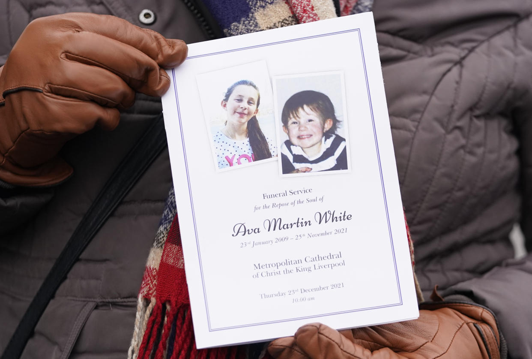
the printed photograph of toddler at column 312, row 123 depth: 38.1 centimetres
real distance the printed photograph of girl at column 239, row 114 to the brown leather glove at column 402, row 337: 19.7 centimetres
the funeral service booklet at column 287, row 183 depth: 37.8 centimetres
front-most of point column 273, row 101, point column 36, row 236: Point column 273, row 101
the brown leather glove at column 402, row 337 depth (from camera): 39.8 centimetres
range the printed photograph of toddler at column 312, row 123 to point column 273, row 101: 3.1 centimetres
